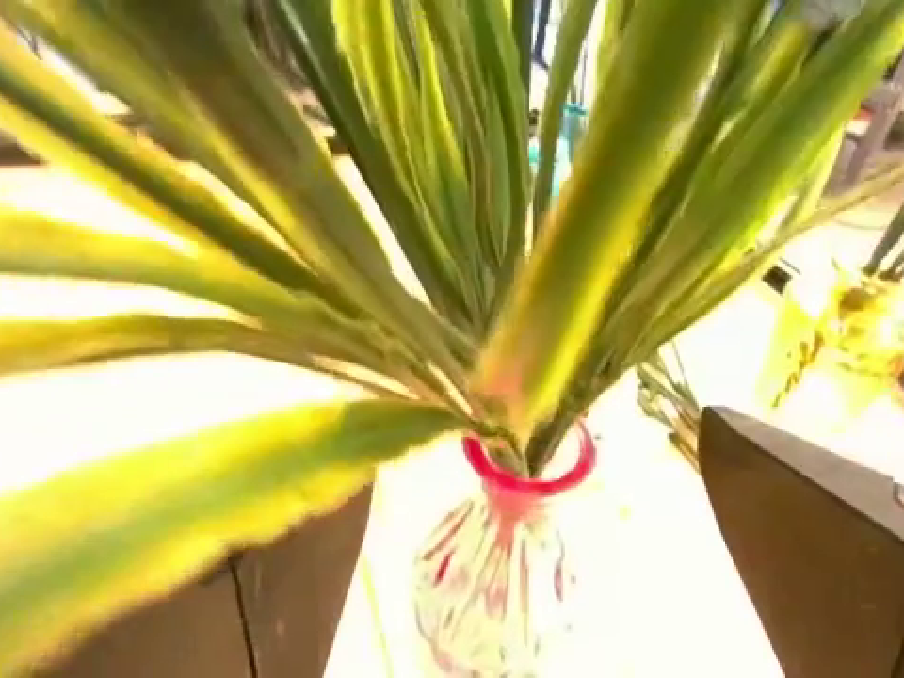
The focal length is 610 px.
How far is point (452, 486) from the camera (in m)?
0.292
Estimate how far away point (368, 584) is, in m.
0.248
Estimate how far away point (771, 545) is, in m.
0.085
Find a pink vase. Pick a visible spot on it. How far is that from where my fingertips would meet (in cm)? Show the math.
Where the fingertips would meet: at (555, 436), depth ≈ 10.9 cm
Pink vase: at (496, 609), depth ≈ 18.2 cm
Ahead = object depth - fingertip depth = 18.2 - 10.9 = 7.3 cm
Right of the fingertips ≈ -1.0 cm
Down from the fingertips ≈ 6.4 cm
Total distance = sqrt(ahead^2 + right^2 + down^2) = sqrt(7.3^2 + (-1.0)^2 + 6.4^2) = 9.8 cm
